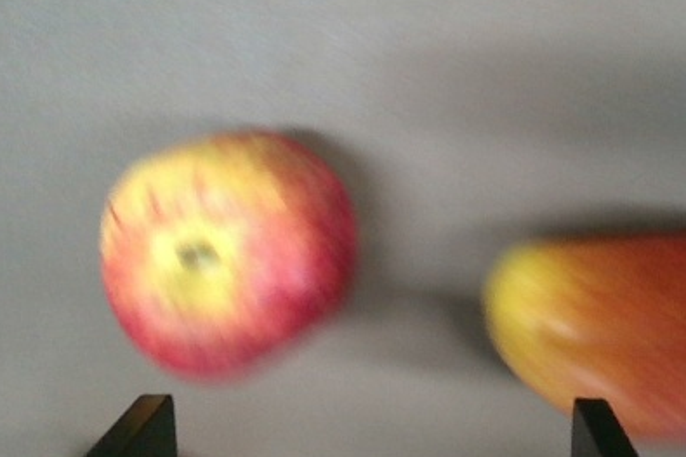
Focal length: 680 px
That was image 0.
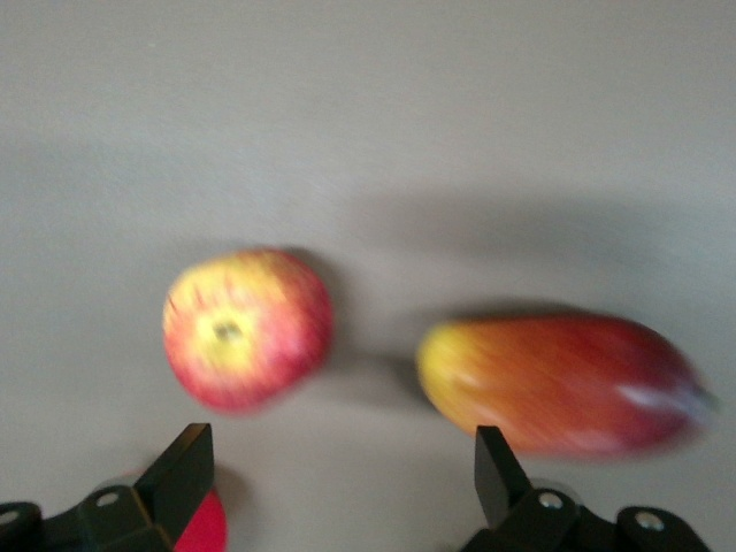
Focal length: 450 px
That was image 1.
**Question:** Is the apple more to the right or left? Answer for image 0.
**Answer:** left

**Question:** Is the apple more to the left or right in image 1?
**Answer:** left

